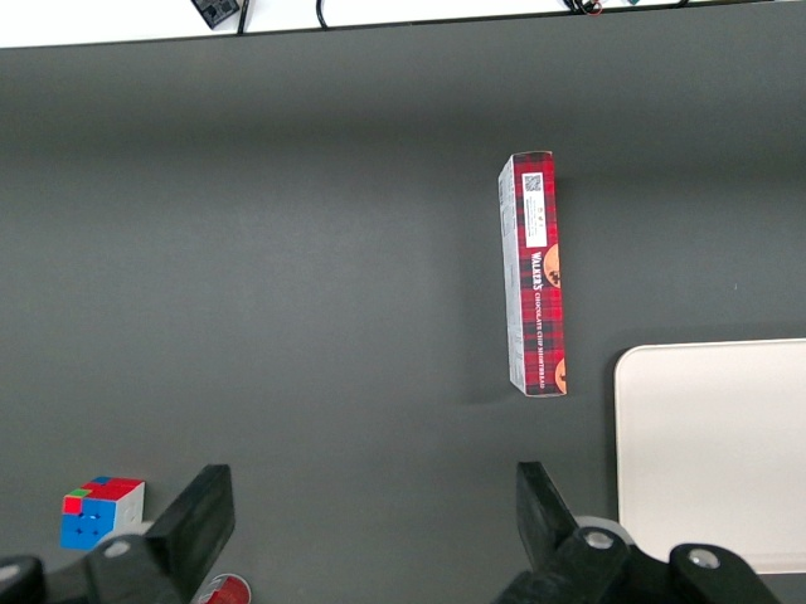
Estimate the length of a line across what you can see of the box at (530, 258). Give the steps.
Physical size ≈ 23.7 cm
Opposite edges: (524, 152), (539, 396)
Size in the image = √((539 − 524)² + (396 − 152)²) = 244 px
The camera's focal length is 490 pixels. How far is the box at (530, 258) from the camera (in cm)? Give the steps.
Depth = focal length × physical size ÷ size in the image = 490 × 23.7 ÷ 244 = 47.6 cm
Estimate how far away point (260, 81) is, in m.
0.558
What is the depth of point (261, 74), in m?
0.558
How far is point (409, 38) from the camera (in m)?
0.556
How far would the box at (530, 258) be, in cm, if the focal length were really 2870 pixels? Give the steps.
Depth = focal length × physical size ÷ size in the image = 2870 × 23.7 ÷ 244 = 278.8 cm
